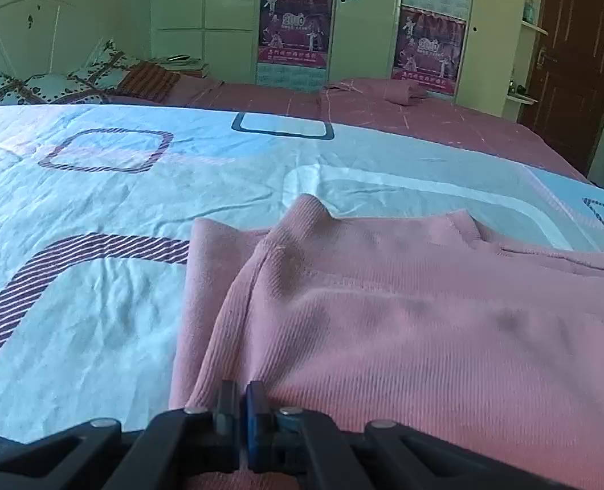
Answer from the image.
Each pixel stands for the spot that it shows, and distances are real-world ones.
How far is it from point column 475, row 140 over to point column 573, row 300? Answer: The vector from point column 475, row 140 to point column 573, row 300 has a length of 129 centimetres.
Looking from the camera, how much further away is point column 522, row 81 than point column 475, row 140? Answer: The depth of point column 522, row 81 exceeds that of point column 475, row 140 by 119 centimetres.
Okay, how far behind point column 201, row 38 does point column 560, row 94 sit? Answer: The depth gap between point column 201, row 38 and the farther point column 560, row 94 is 47 centimetres.
